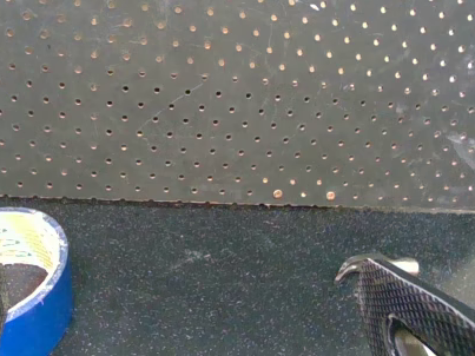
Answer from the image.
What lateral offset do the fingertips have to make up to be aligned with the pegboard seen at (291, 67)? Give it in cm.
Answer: Maybe 8.5 cm to the right.
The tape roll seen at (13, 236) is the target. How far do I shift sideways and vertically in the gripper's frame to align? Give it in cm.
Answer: The gripper should go 12.1 cm to the left and 10.8 cm down.
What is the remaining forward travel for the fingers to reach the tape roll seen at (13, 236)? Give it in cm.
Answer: 13.1 cm forward.
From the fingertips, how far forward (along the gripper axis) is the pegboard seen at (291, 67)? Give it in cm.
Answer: Around 23.9 cm to go.
